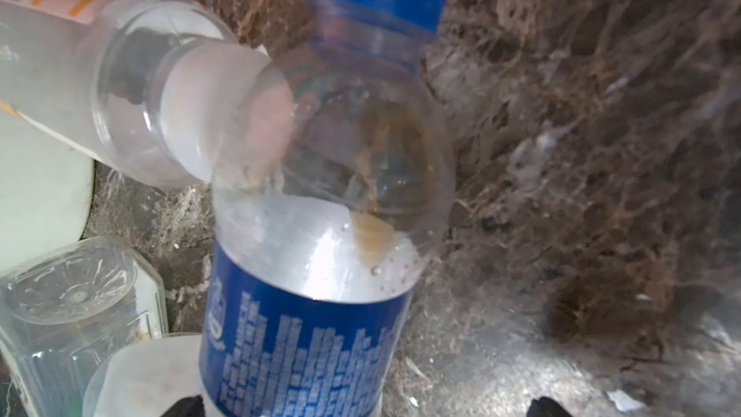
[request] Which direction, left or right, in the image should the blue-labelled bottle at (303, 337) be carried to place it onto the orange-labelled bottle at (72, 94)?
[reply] left
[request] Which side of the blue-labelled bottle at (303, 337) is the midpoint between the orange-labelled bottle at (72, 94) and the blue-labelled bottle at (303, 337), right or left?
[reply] left
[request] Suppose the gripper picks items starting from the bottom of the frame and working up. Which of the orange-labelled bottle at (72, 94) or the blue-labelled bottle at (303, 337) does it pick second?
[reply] the orange-labelled bottle
